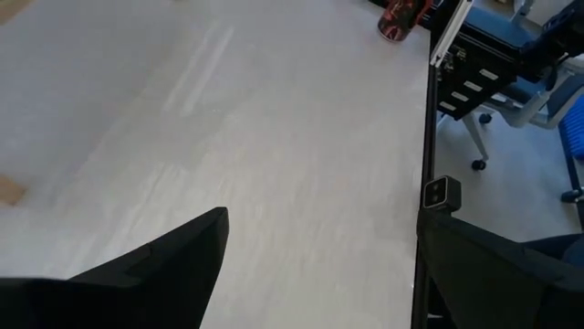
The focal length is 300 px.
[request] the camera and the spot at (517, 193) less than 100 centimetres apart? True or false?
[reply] False
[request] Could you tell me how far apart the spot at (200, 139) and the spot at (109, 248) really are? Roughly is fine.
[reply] 16 centimetres
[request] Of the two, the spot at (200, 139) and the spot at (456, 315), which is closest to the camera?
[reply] The spot at (456, 315)
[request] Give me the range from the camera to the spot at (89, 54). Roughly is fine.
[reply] 40 centimetres
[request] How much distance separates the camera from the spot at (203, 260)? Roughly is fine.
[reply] 8 centimetres
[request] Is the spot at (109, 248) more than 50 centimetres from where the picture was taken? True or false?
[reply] False
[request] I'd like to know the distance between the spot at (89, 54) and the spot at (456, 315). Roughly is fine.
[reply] 49 centimetres
